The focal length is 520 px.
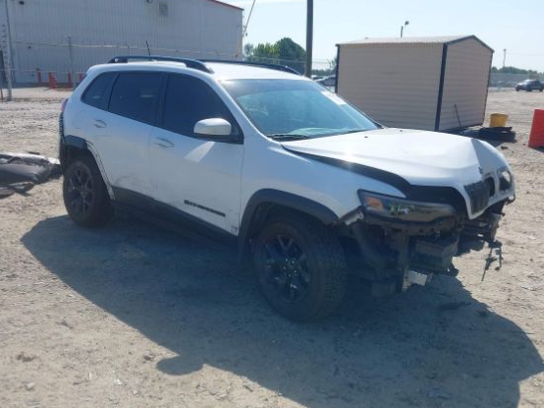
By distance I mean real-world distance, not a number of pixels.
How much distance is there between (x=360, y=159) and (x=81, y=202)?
3.53 m

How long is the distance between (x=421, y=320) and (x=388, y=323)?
0.28m

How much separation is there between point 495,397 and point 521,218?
13.9 feet

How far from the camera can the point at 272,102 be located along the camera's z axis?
14.7ft

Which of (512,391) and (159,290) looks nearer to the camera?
(512,391)

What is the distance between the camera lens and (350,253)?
12.4 ft

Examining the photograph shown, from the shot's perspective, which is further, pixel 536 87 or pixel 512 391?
pixel 536 87

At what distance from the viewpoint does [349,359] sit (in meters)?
3.53

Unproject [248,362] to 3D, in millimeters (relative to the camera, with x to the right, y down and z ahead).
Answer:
(-153, 1047, 3459)

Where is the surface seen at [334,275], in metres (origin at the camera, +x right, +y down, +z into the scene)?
(0.43, 0.50, 3.64)

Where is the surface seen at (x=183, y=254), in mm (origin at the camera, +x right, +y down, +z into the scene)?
(-901, 508, 5298)

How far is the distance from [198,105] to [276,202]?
1295 mm

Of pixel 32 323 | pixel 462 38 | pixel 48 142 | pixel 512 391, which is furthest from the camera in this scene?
pixel 462 38

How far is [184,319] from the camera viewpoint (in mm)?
3990

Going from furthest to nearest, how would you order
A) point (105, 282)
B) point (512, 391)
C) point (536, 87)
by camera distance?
point (536, 87)
point (105, 282)
point (512, 391)

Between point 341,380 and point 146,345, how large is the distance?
1342 mm

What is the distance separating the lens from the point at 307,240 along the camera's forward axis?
369 centimetres

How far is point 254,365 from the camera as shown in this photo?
3426 millimetres

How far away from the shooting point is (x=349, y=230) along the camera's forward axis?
3588 mm

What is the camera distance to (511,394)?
10.5 feet

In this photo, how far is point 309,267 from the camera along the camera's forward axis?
369 cm

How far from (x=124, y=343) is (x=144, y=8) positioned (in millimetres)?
37845

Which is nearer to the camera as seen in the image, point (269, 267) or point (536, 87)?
point (269, 267)
